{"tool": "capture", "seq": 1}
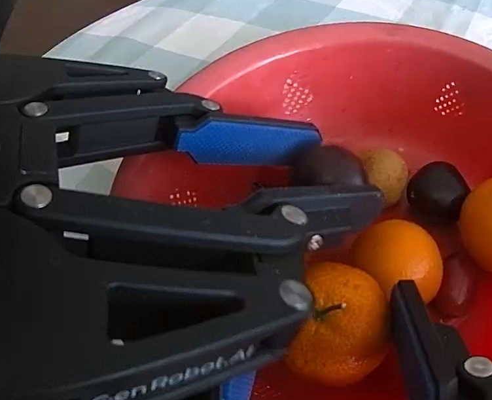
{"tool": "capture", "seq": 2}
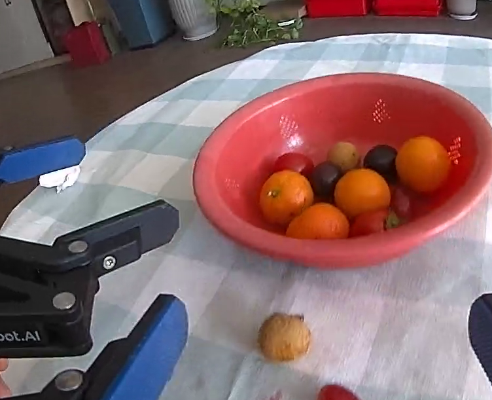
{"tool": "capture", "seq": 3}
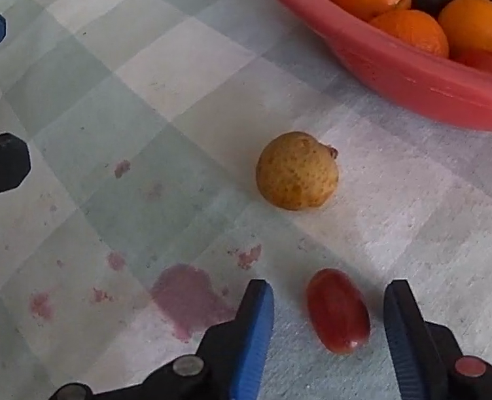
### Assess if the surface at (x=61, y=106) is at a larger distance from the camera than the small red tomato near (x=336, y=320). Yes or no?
yes

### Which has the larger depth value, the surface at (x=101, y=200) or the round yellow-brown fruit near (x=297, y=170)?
surface at (x=101, y=200)

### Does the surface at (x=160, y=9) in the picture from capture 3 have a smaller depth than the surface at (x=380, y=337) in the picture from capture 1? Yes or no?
no

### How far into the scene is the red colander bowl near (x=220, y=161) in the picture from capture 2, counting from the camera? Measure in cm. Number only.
27.5

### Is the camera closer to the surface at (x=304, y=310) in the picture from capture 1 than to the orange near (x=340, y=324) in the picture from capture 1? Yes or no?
yes

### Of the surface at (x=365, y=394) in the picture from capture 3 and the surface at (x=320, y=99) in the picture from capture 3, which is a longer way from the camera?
surface at (x=320, y=99) in the picture from capture 3

